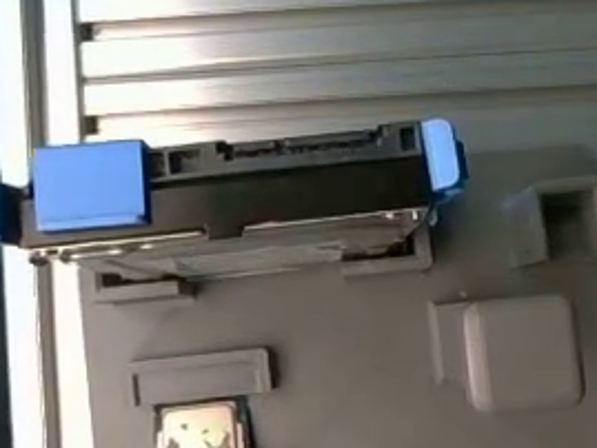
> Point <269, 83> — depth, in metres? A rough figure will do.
0.37 metres
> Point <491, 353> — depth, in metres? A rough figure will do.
0.22 metres
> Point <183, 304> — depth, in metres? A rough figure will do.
0.36 metres
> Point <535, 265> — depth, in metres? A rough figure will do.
0.35 metres
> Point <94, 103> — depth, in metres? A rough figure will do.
0.38 metres
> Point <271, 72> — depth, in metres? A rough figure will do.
0.37 metres
